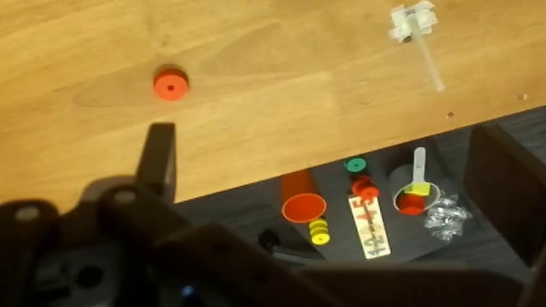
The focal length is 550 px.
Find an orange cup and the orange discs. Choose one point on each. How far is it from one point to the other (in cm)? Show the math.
Orange cup: at (303, 195), depth ~ 97.5 cm
Orange discs: at (171, 83), depth ~ 57.3 cm
Gap in the image plane ~ 28.5 cm
Depth gap = 97.5 - 57.3 = 40.2 cm
Straight-line distance = sqrt(gap in the image plane**2 + depth gap**2) = sqrt(28.5**2 + 40.2**2) = 49.3 cm
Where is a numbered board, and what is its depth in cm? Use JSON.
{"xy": [369, 233], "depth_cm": 116.0}
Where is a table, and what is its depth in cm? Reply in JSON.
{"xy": [1, 31], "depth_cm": 53.2}
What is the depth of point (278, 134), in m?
0.641
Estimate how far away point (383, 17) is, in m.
0.554
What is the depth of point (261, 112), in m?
0.619
